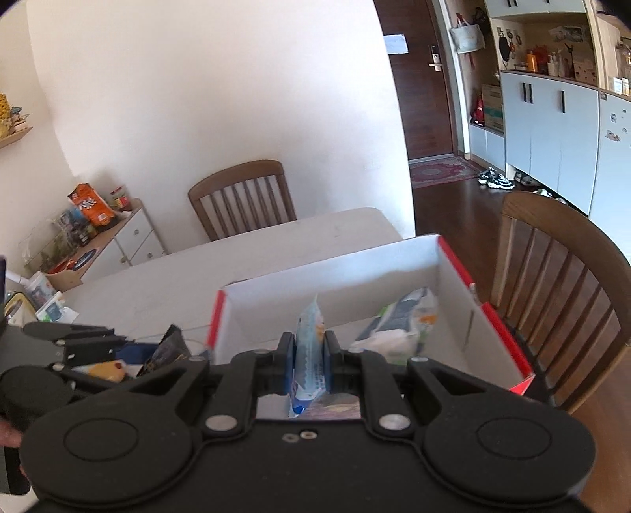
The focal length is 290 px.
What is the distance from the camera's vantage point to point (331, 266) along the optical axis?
1.138 feet

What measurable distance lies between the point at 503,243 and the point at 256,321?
600 millimetres

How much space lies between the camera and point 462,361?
0.30m

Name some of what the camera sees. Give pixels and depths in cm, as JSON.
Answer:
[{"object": "blue packet", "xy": [309, 355], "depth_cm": 11.7}]

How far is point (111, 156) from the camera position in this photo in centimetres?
110.7

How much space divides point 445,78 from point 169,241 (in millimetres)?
2864

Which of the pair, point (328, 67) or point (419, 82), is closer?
point (328, 67)

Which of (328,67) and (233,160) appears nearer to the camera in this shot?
(328,67)

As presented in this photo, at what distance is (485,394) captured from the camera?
0.06 meters

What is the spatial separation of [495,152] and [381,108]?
171.8 cm

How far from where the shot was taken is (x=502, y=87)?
1.59 meters

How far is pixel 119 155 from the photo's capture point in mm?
1110

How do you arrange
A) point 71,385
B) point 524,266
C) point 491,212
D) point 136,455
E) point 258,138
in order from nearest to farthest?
point 136,455 < point 71,385 < point 524,266 < point 258,138 < point 491,212

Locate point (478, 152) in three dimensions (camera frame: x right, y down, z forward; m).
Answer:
(1.659, -1.168, 2.390)

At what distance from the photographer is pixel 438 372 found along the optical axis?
0.262 ft

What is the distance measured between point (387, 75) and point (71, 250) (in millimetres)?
1572

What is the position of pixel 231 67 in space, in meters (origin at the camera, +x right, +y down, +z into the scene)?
(-0.320, -0.824, 0.954)

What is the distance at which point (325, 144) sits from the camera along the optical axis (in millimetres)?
1188
